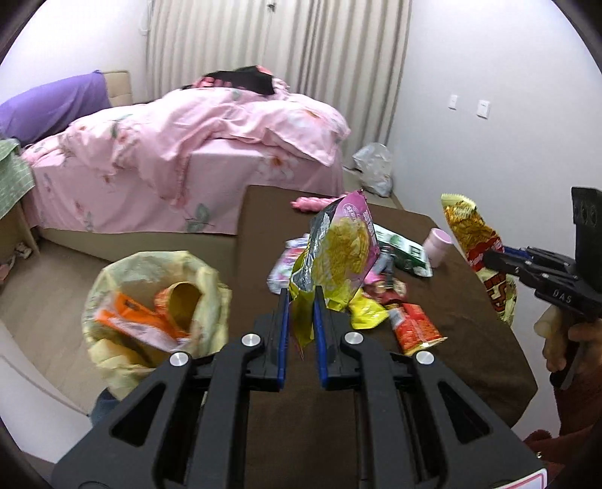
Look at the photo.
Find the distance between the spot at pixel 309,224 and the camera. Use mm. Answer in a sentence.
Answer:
From where the picture was taken, the spot at pixel 309,224 is about 437mm away.
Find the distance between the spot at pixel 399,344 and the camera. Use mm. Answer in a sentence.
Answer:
From where the picture was taken, the spot at pixel 399,344 is about 257mm away.
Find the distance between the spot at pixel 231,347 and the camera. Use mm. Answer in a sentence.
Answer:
From where the picture was taken, the spot at pixel 231,347 is about 74mm away.
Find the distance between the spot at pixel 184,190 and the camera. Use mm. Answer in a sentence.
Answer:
From where the picture was taken, the spot at pixel 184,190 is about 601mm away.
